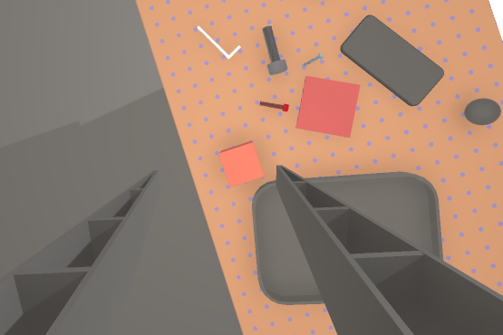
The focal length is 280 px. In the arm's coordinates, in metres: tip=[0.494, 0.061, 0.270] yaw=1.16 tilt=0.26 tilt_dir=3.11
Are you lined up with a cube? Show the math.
Cube: pixel (241, 164)
Spot straight below the gripper: (234, 146)
Offset right in the picture ≈ 0.011 m
Offset up in the picture ≈ -0.023 m
Picture right, in the arm's axes = (cos(yaw), sin(yaw)) = (cos(1.16), sin(1.16)) = (0.399, 0.917)
Picture up, in the arm's axes = (-sin(yaw), cos(yaw)) = (-0.917, 0.399)
Move = offset right · picture right + offset up · picture up = 0.011 · (0.399, 0.917) + (-0.023) · (-0.917, 0.399) = (0.025, 0.001) m
Goal = tip + move = (0.494, 0.061) + (0.025, 0.001) = (0.519, 0.062) m
Length of the move = √(0.025² + 0.001²) = 0.025 m
Lined up (within 0.02 m)? 0.025 ≥ 0.02, so no
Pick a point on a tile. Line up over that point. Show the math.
Tile: pixel (327, 106)
Spot straight below the gripper: (234, 146)
Offset right in the picture ≈ 0.150 m
Offset up in the picture ≈ 0.059 m
Picture right, in the arm's axes = (cos(yaw), sin(yaw)) = (cos(1.16), sin(1.16)) = (0.399, 0.917)
Picture up, in the arm's axes = (-sin(yaw), cos(yaw)) = (-0.917, 0.399)
Move = offset right · picture right + offset up · picture up = 0.150 · (0.399, 0.917) + 0.059 · (-0.917, 0.399) = (0.006, 0.161) m
Goal = tip + move = (0.494, 0.061) + (0.006, 0.161) = (0.500, 0.222) m
Length of the move = √(0.006² + 0.161²) = 0.161 m
Lined up already (within 0.02 m)? 0.161 ≥ 0.02, so no
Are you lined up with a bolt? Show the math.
Bolt: pixel (275, 106)
Spot straight below the gripper: (234, 146)
Offset right in the picture ≈ 0.069 m
Offset up in the picture ≈ 0.062 m
Picture right, in the arm's axes = (cos(yaw), sin(yaw)) = (cos(1.16), sin(1.16)) = (0.399, 0.917)
Picture up, in the arm's axes = (-sin(yaw), cos(yaw)) = (-0.917, 0.399)
Move = offset right · picture right + offset up · picture up = 0.069 · (0.399, 0.917) + 0.062 · (-0.917, 0.399) = (-0.029, 0.088) m
Goal = tip + move = (0.494, 0.061) + (-0.029, 0.088) = (0.465, 0.149) m
Length of the move = √((-0.029)² + 0.088²) = 0.093 m
Lined up (within 0.02 m)? 0.093 ≥ 0.02, so no
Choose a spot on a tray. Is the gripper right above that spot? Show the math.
Tray: pixel (365, 192)
Spot straight below the gripper: (234, 146)
Offset right in the picture ≈ 0.205 m
Offset up in the picture ≈ -0.080 m
Picture right, in the arm's axes = (cos(yaw), sin(yaw)) = (cos(1.16), sin(1.16)) = (0.399, 0.917)
Picture up, in the arm's axes = (-sin(yaw), cos(yaw)) = (-0.917, 0.399)
Move = offset right · picture right + offset up · picture up = 0.205 · (0.399, 0.917) + (-0.080) · (-0.917, 0.399) = (0.155, 0.156) m
Goal = tip + move = (0.494, 0.061) + (0.155, 0.156) = (0.649, 0.217) m
Length of the move = √(0.155² + 0.156²) = 0.220 m
Lined up (within 0.02 m)? 0.220 ≥ 0.02, so no
